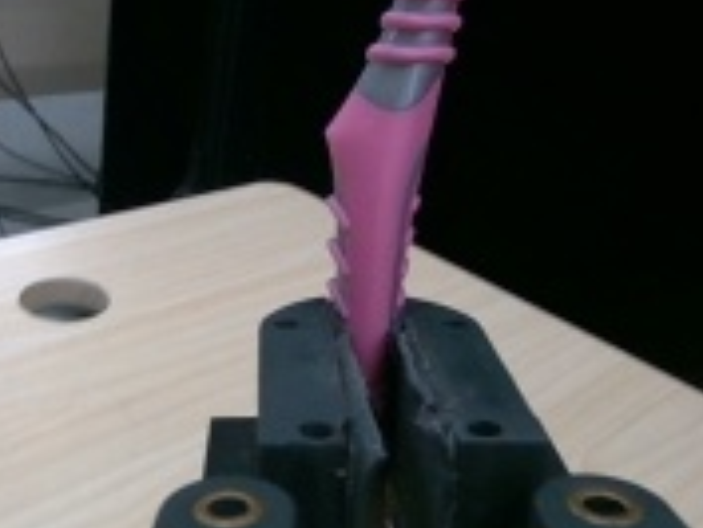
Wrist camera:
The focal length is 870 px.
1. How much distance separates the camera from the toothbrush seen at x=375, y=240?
0.096 meters
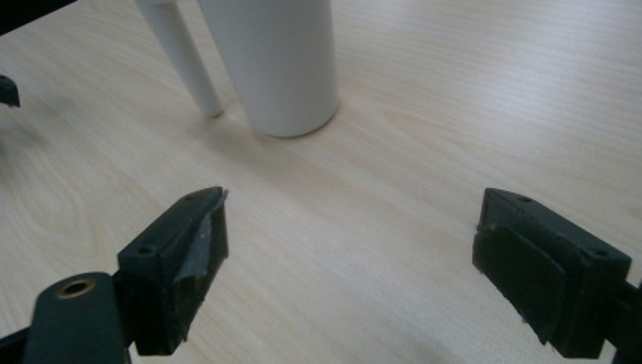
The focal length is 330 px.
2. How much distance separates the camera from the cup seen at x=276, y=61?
0.188 meters
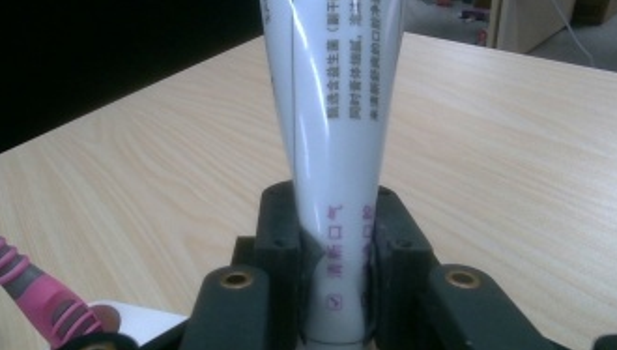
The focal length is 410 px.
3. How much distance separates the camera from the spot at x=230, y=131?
0.377 meters
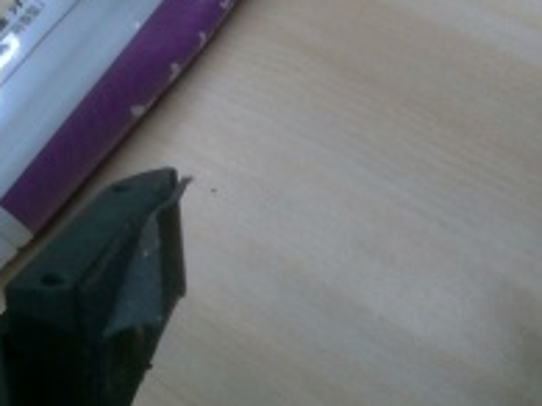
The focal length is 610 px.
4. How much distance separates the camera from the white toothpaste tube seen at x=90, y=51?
0.131 meters
